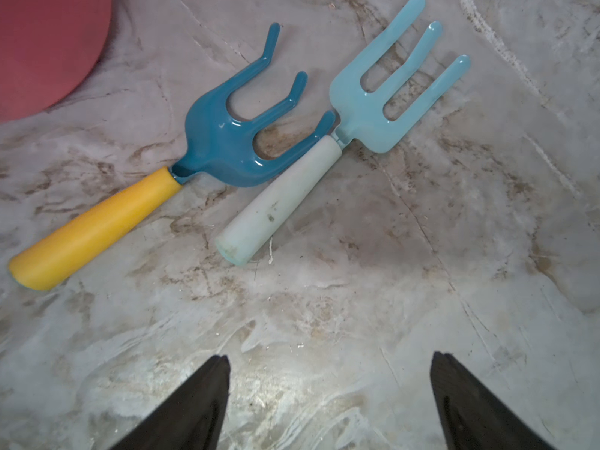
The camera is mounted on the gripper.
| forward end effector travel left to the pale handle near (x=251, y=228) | 3.1 in. |
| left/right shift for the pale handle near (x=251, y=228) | Left: 2.1 in. |
